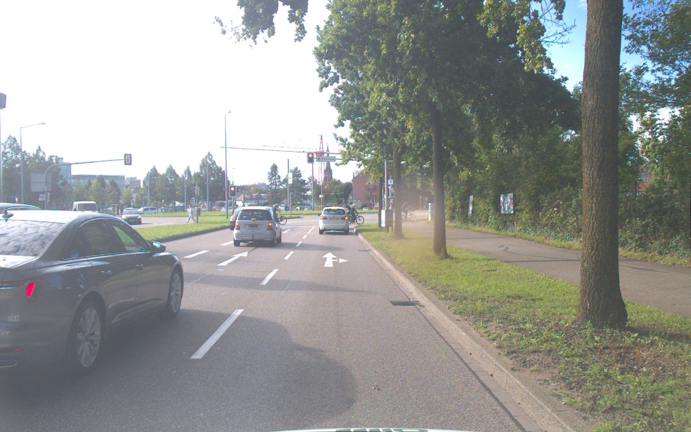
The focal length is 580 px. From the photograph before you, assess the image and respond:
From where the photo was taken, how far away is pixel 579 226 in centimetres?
1916

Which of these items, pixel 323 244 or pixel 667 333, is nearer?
pixel 667 333

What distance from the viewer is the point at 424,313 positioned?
8874 millimetres

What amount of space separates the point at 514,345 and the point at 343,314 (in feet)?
10.8

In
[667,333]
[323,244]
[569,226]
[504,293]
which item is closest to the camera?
[667,333]

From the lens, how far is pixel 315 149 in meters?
51.4

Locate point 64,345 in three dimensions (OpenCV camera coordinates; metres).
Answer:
(-2.41, 1.06, 4.89)

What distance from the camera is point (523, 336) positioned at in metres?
6.14

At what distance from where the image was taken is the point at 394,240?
25.2m

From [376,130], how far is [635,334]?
61.6ft

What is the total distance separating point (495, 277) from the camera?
12307 mm

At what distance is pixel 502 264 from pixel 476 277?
2865 millimetres

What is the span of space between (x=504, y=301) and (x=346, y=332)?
2907mm

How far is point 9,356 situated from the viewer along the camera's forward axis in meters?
4.08

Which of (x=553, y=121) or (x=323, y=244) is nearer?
(x=553, y=121)

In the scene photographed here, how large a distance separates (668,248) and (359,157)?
20.9m

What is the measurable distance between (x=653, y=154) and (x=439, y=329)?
13367 millimetres

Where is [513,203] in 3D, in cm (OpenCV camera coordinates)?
(727, -38, 2602)

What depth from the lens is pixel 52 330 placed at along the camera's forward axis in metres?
4.73

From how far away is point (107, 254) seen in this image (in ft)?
20.3

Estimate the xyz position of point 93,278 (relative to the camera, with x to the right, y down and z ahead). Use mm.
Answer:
(-2372, 580, 5349)

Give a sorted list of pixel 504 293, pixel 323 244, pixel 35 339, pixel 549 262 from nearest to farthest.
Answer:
pixel 35 339, pixel 504 293, pixel 549 262, pixel 323 244

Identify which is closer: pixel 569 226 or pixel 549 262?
pixel 549 262
